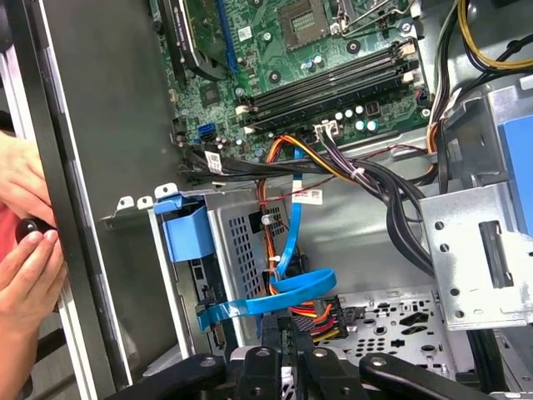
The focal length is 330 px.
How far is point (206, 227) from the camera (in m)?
0.206
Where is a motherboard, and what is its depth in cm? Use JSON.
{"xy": [260, 70], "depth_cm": 32.1}
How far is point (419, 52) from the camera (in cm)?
26.8
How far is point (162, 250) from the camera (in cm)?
21.1
